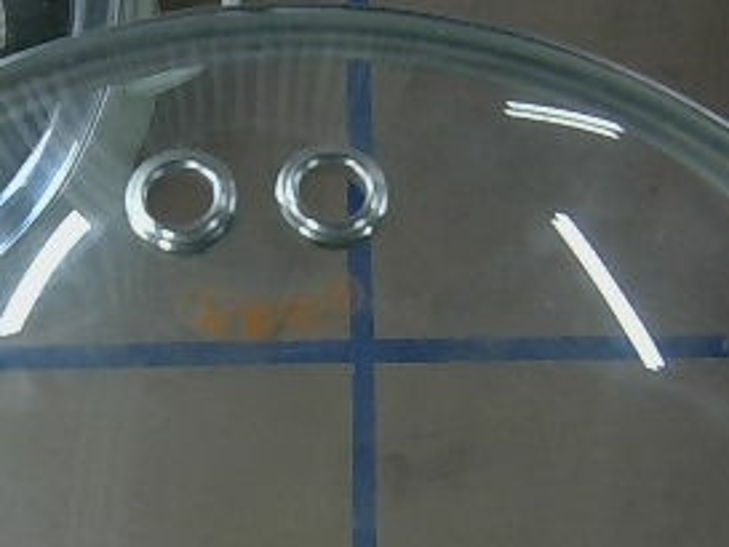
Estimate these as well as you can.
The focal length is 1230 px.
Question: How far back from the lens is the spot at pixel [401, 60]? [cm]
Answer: 21.4 centimeters.

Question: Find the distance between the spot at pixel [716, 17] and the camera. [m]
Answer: 0.542 meters.

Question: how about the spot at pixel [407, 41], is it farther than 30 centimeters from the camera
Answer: Nope.

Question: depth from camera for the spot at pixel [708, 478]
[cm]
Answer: 50.4 centimeters.

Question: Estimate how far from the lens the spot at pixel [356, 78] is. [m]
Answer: 0.215 meters.

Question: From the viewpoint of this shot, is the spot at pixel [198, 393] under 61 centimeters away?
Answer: Yep.

